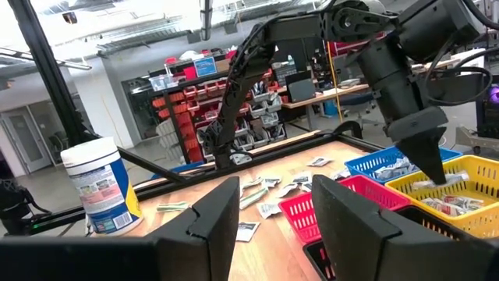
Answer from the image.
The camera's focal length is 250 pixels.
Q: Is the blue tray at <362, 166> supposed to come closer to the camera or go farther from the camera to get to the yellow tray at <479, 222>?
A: Closer
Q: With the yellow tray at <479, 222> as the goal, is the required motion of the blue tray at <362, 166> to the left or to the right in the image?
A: Right
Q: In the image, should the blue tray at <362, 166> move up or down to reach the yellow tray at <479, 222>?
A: Down
